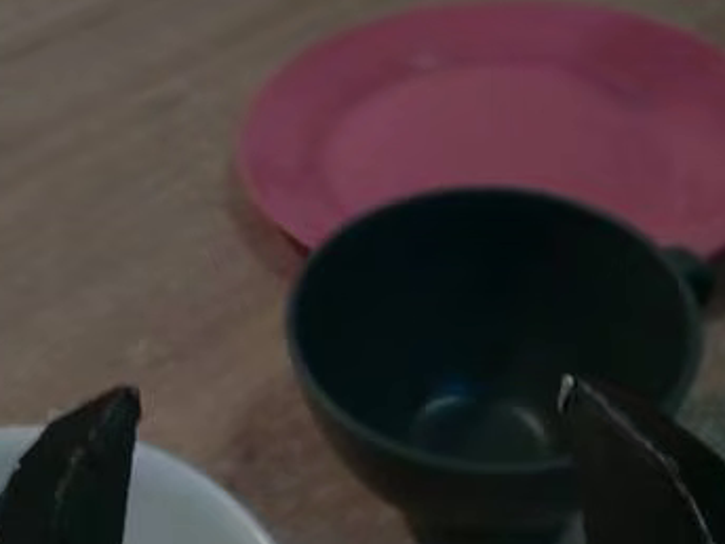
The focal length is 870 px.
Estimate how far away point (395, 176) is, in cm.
35.7
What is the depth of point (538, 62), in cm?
41.1
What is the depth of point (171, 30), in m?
0.494
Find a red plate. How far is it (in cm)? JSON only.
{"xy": [591, 104], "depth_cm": 38.0}
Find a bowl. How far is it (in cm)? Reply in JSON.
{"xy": [439, 380], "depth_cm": 24.5}
